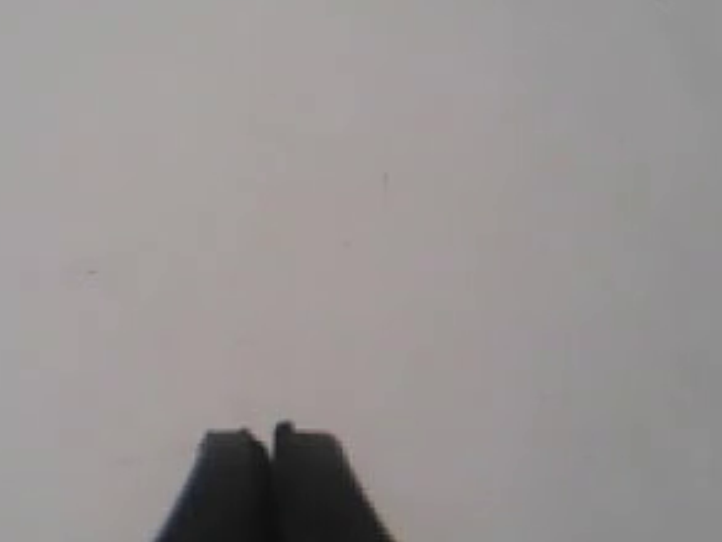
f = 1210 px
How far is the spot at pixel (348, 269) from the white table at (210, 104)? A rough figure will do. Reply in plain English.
About 3 inches.
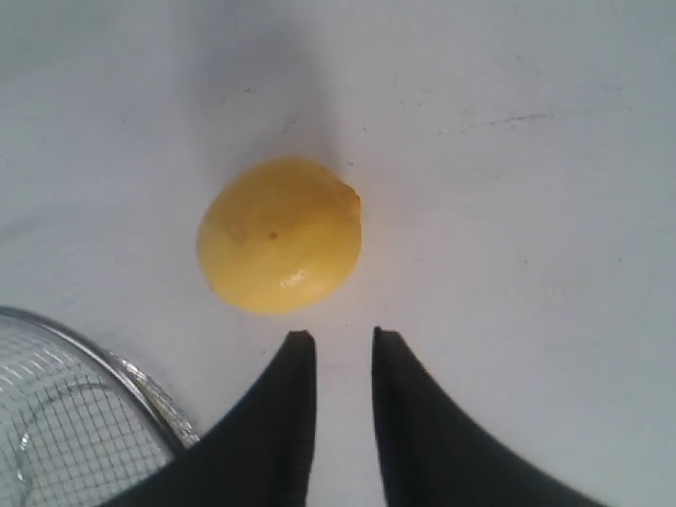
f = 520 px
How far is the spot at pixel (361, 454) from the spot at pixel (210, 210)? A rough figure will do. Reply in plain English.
About 5 inches.
